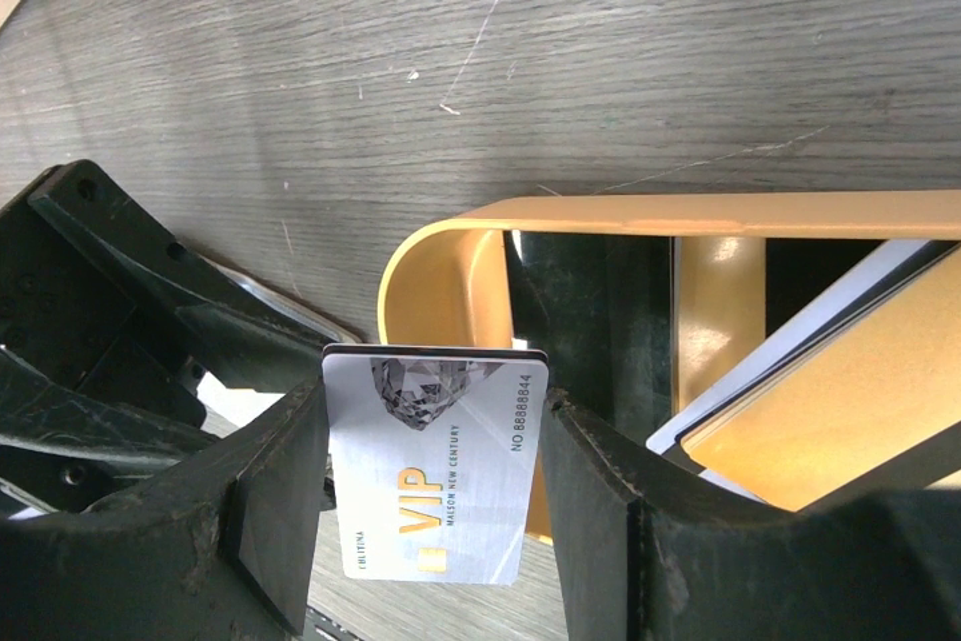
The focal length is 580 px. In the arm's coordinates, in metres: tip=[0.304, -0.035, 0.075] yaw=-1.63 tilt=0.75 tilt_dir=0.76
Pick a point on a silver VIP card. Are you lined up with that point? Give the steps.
Silver VIP card: pixel (433, 406)
Where the gripper would land if lowered straight down: (436, 397)
Gap right in the picture: about 0.003 m
Gap up in the picture: about 0.002 m
Picture right, in the arm's axes = (cos(yaw), sin(yaw)) = (cos(-1.63), sin(-1.63)) = (-0.059, -0.998)
Picture up, in the arm's axes = (-sin(yaw), cos(yaw)) = (0.998, -0.059)
Move = gap right * picture right + gap up * picture up = 0.003 * (-0.059, -0.998) + 0.002 * (0.998, -0.059) = (0.002, -0.003) m
New position = tip + move = (0.304, -0.035) + (0.002, -0.003) = (0.306, -0.038) m
Distance to move = sqrt(0.002^2 + (-0.003)^2) = 0.004 m
Lined up (within 0.02 m)? 0.004 < 0.02, so yes
